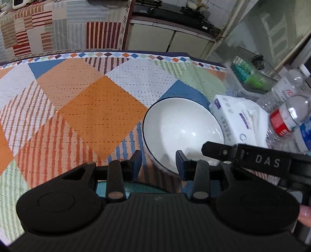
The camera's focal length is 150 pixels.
Of the white bowl @ (180, 132) and the blue egg plate @ (143, 189), the one nearer the lens is the blue egg plate.
Of the surface at (190, 104) and the surface at (95, 213), the one nearer the lens is the surface at (95, 213).
Of the surface at (107, 60) and the surface at (130, 168), the one nearer the lens is the surface at (130, 168).
Of the surface at (258, 66) and the surface at (131, 102), the one nearer the lens is the surface at (131, 102).
Going straight from the white bowl @ (180, 132) to the blue egg plate @ (143, 189) covers 10.0 centimeters.
The camera is separated from the surface at (154, 129) by 18.4 centimeters.
Measured point to point, the surface at (154, 129) and the surface at (190, 104) are 7.2 centimeters apart.
